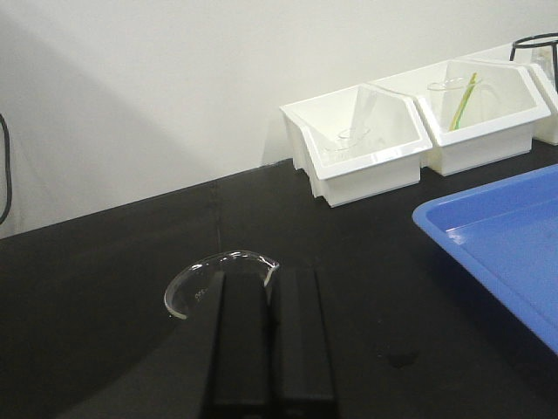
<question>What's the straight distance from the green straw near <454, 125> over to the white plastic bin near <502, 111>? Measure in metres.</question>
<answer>0.064 m</answer>
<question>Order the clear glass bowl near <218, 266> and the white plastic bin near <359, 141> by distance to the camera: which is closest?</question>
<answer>The clear glass bowl</answer>
